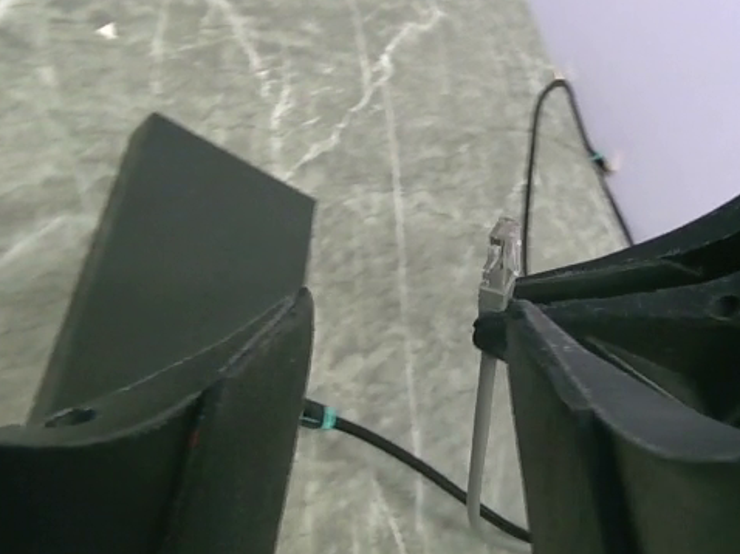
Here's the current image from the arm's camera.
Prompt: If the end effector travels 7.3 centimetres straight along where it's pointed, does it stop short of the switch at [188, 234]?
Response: Yes.

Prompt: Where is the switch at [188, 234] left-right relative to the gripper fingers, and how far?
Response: 10.8 centimetres to the left to line up with the switch at [188, 234].

